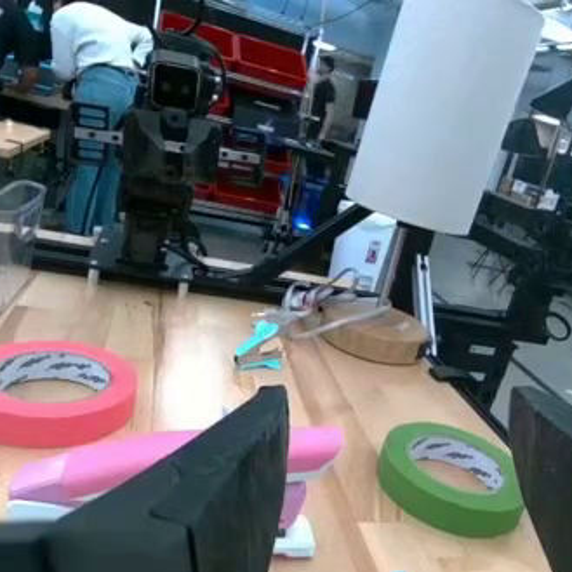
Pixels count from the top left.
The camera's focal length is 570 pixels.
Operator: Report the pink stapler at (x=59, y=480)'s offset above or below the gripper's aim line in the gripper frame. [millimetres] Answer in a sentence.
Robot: The up/down offset of the pink stapler at (x=59, y=480) from the tool axis, in the gripper frame, is 121 millimetres down.
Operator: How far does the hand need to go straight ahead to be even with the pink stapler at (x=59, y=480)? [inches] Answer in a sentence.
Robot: The fingertips would come level with the pink stapler at (x=59, y=480) after a forward move of 5.7 inches.
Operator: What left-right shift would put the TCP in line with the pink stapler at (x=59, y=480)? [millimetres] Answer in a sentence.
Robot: The left-right offset of the pink stapler at (x=59, y=480) with respect to the end effector is 160 millimetres left.
